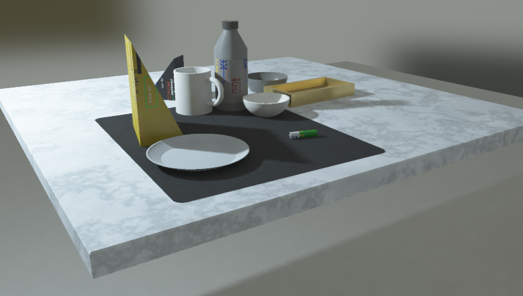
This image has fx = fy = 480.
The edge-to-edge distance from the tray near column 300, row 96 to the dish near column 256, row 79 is 0.5 inches.
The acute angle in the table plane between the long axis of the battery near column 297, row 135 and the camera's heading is 73 deg.
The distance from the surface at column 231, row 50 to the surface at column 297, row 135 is 8.8 inches.
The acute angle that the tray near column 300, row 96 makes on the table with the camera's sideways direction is 36 deg.
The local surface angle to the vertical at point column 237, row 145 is 62 deg.
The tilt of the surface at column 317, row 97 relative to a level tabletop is 90 deg.
